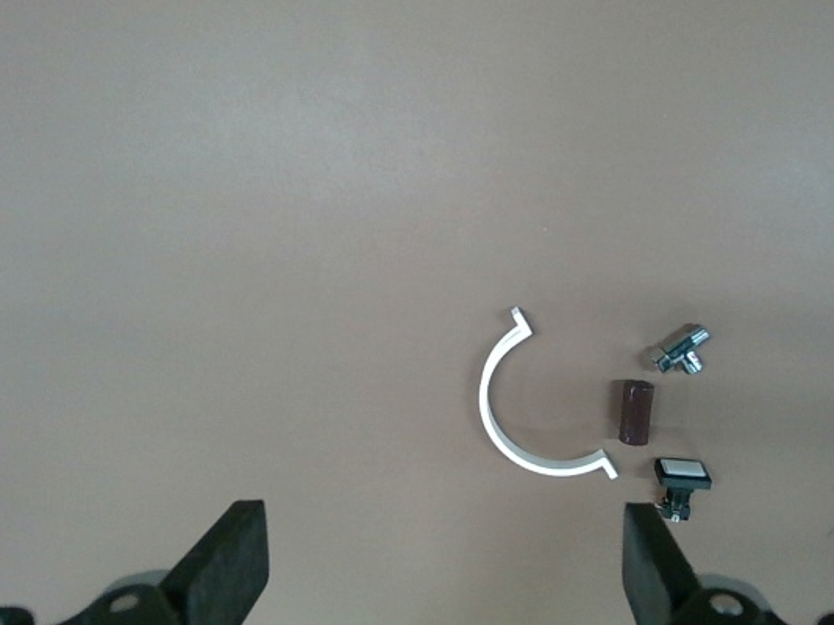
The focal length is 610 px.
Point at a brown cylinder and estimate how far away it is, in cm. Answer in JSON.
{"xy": [636, 403], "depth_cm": 59.8}
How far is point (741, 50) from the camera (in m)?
0.561
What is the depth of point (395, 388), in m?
0.630
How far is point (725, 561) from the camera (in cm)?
64.5
